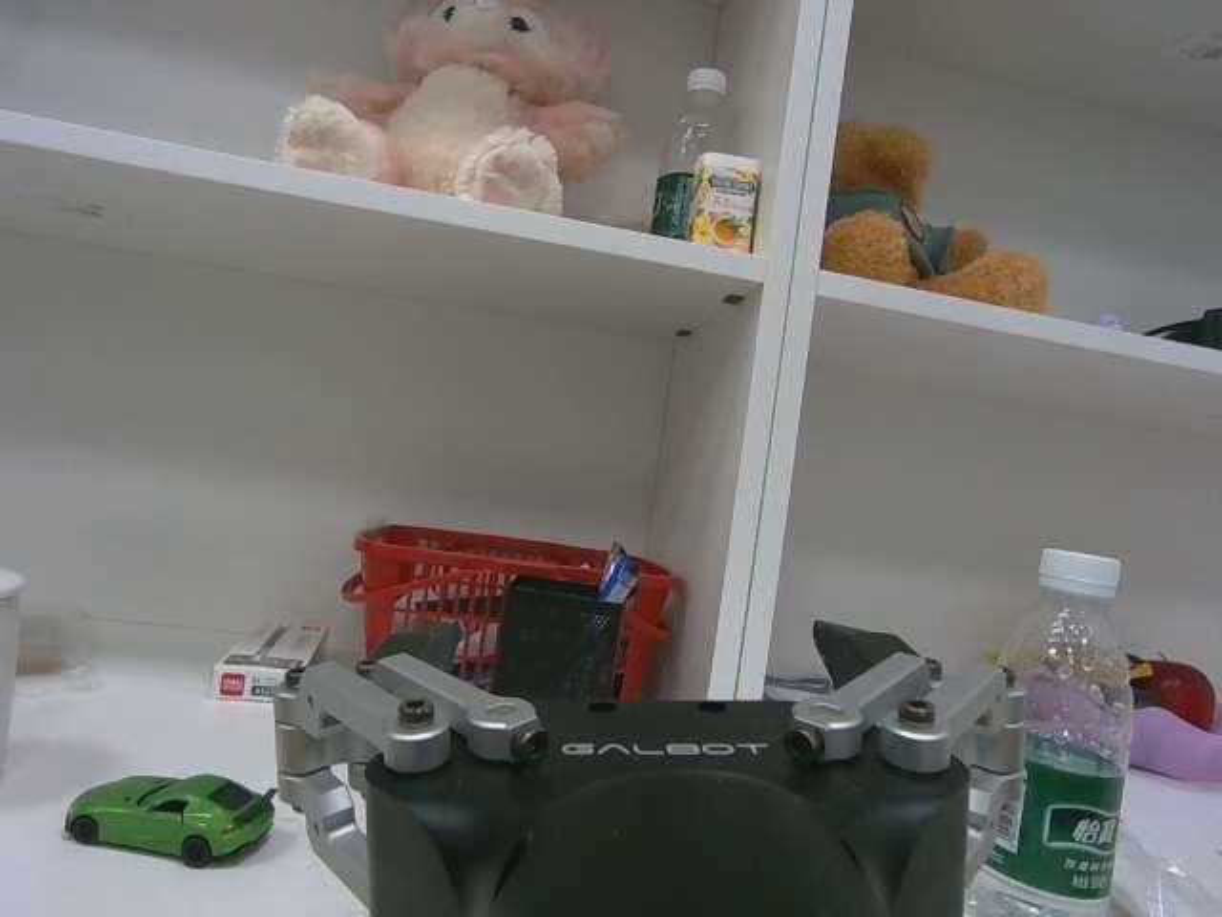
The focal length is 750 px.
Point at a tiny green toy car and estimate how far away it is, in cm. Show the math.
Pixel: (174, 816)
Endpoints: (169, 778), (169, 856)
Size in the image = 856 - 778 = 78 px
True size ≈ 3.3 cm
Depth = focal length × true size / size in the image = 750 × 3.3 / 78 = 31.7 cm
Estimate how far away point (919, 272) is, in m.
0.650
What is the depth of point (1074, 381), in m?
0.658
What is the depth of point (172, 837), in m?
0.306
